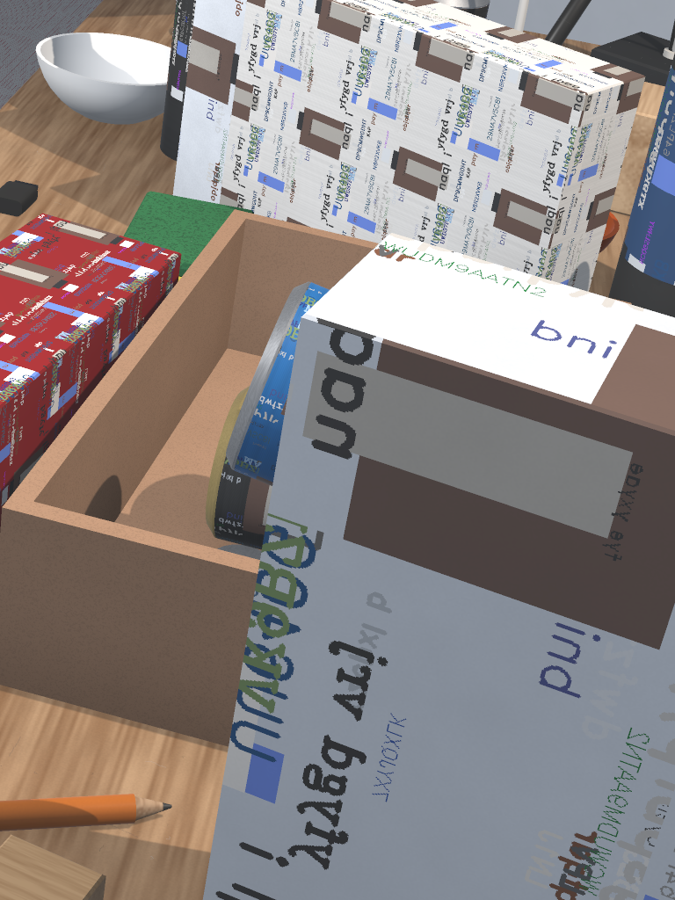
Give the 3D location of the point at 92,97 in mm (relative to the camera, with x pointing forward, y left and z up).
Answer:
(1062, 160, 230)

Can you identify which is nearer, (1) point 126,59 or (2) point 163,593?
(2) point 163,593

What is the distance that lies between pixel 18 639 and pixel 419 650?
0.726 ft

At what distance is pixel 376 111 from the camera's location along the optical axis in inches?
32.85

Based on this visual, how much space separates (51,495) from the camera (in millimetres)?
572

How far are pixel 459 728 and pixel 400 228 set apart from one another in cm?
48.6

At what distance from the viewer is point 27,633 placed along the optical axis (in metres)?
0.57

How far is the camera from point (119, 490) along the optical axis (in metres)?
0.67

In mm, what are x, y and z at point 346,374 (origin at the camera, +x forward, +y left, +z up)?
(369, -2, 17)

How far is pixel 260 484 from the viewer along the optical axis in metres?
0.64

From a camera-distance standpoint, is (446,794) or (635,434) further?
(446,794)

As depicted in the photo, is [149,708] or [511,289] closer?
[511,289]

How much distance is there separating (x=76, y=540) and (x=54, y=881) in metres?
0.12

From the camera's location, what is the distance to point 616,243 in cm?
105.9

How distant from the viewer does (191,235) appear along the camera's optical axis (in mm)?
862

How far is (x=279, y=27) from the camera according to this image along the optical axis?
85.5cm

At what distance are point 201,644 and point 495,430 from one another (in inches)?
8.74

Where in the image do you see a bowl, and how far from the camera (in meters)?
(110,67), 1.143 meters
